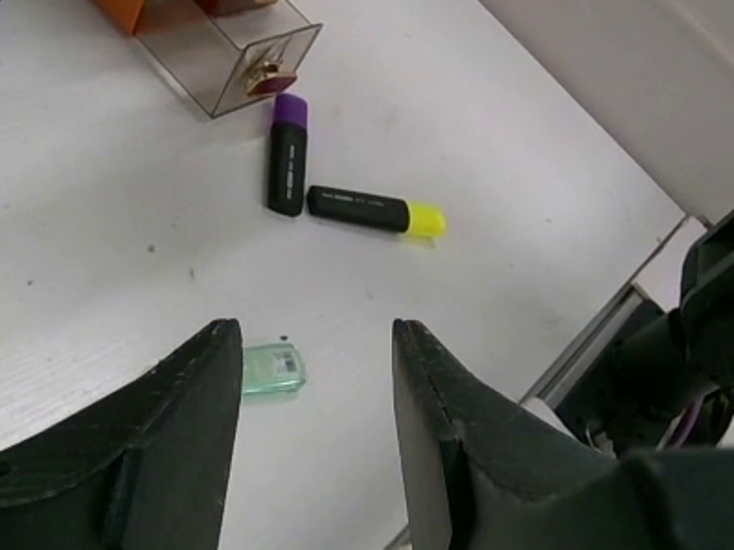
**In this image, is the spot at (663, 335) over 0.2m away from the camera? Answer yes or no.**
Yes

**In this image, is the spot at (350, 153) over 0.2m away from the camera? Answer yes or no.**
Yes

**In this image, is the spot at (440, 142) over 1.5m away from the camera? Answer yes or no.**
No

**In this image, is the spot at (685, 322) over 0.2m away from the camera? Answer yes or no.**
Yes

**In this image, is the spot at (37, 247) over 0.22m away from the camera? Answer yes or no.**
Yes

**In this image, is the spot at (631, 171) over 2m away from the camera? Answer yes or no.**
No

